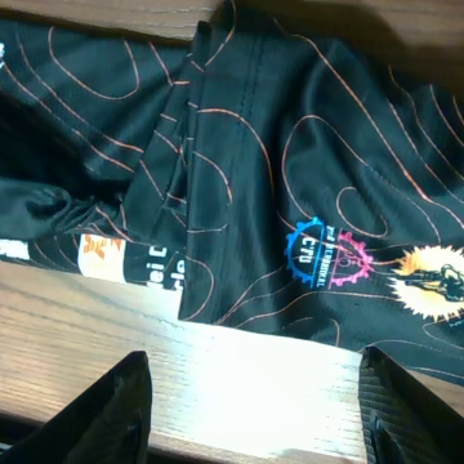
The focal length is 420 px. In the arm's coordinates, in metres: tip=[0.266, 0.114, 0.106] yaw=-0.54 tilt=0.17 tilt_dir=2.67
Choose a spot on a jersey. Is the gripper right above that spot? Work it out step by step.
Jersey: pixel (386, 181)
Where the gripper would land: (288, 229)
Error right in the picture ≈ 0.034 m
Error up in the picture ≈ 0.024 m
Picture right, in the arm's axes = (cos(yaw), sin(yaw)) = (cos(-0.54), sin(-0.54)) = (0.858, -0.514)
Picture up, in the arm's axes = (-sin(yaw), cos(yaw)) = (0.514, 0.858)
Move = error right × picture right + error up × picture up = 0.034 × (0.858, -0.514) + 0.024 × (0.514, 0.858) = (0.042, 0.003) m
Target = tip + move = (0.266, 0.114) + (0.042, 0.003) = (0.308, 0.117) m
Length of the move = √(0.042² + 0.003²) = 0.042 m
Lined up (within 0.02 m)? 0.042 ≥ 0.02, so no
